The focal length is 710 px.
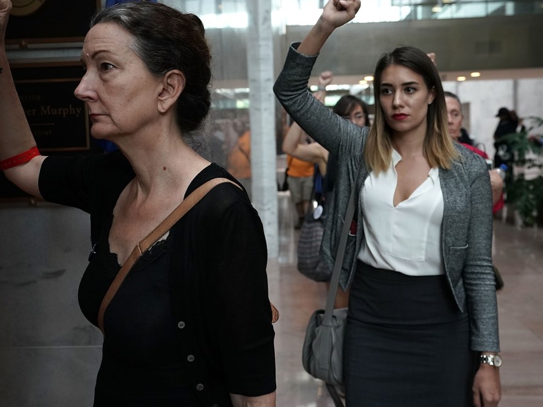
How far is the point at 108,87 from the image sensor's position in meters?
1.69

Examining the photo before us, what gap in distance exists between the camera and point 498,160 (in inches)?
574

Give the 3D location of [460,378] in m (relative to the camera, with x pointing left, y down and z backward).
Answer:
(-0.76, 0.70, -2.89)

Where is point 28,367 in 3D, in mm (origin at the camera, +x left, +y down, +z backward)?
(1113, 753, -3199)

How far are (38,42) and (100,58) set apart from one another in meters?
1.55

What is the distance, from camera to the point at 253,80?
10752 millimetres

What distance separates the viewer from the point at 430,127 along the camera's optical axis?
3.01m

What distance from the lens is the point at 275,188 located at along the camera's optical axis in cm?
1159

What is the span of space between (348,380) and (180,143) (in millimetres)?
1535

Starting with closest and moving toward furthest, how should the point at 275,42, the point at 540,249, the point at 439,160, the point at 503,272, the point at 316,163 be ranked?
the point at 439,160, the point at 316,163, the point at 503,272, the point at 540,249, the point at 275,42

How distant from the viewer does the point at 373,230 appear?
2877mm

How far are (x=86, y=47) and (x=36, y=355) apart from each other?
193 centimetres

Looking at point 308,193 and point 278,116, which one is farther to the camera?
point 278,116

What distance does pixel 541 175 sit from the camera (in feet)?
46.8

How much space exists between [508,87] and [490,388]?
93.3 ft

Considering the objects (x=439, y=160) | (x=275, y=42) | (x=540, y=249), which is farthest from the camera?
(x=275, y=42)

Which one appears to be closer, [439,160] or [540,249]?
[439,160]

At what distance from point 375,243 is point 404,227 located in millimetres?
138

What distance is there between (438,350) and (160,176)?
1585mm

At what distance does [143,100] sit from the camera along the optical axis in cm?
172

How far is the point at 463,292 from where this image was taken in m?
2.84

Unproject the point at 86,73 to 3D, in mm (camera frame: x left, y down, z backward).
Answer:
(454, -318, -1716)
